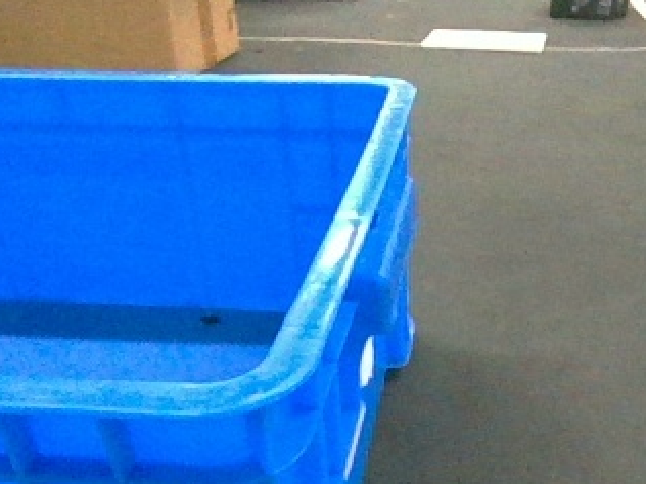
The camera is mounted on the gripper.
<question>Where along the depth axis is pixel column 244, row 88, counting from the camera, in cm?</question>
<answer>49.8 cm</answer>
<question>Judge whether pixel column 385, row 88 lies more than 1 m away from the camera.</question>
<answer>No</answer>
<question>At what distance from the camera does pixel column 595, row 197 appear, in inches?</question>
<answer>31.3 in</answer>
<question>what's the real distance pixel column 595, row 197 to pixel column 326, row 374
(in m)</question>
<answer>0.605 m</answer>
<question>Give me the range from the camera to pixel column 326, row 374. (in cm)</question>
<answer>26.1 cm</answer>
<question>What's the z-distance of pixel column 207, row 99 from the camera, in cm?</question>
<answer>50.5 cm</answer>
